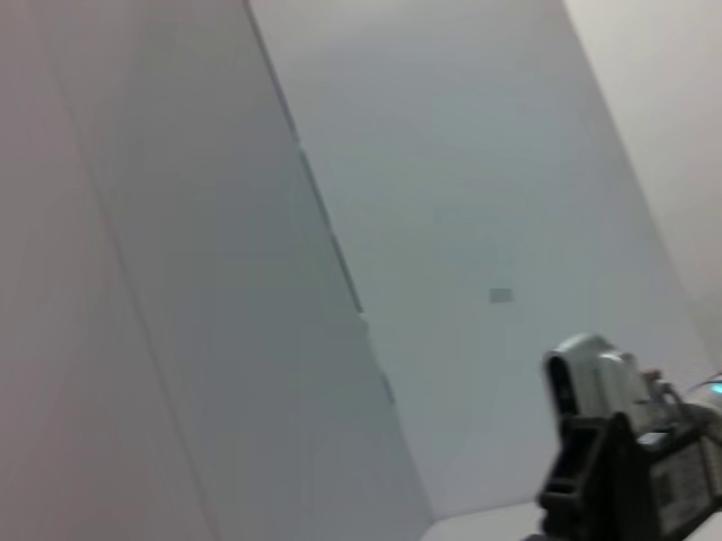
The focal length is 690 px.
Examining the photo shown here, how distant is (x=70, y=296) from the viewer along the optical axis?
567 mm

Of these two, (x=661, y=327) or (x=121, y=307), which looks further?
(x=661, y=327)

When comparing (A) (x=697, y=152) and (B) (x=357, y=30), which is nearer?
(B) (x=357, y=30)

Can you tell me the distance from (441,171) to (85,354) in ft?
1.766

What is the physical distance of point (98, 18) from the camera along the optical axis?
711 millimetres

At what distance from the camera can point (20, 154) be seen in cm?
58.0

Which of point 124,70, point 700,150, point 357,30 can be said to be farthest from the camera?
point 700,150

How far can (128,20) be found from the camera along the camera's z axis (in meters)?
0.750

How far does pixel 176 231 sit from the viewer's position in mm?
700

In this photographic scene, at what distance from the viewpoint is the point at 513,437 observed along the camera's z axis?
2.984 feet

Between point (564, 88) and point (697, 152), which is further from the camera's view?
point (697, 152)

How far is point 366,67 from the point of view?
3.175 feet

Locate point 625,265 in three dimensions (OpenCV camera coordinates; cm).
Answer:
(33.1, -1.0, 84.3)

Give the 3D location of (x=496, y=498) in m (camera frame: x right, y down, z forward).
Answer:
(0.191, 0.301, 0.922)

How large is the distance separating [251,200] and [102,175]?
222mm

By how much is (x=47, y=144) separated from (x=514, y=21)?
58.2 centimetres

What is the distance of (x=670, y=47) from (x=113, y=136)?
1.198m

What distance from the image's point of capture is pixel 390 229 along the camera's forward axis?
96.7cm

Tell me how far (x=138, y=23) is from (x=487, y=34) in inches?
17.00

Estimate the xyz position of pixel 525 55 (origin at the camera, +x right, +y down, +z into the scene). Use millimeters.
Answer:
(217, -276, 875)

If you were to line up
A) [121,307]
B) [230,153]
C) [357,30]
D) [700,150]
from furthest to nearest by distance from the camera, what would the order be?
1. [700,150]
2. [357,30]
3. [230,153]
4. [121,307]

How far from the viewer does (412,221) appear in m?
0.953

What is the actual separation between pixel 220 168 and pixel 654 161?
1016 mm
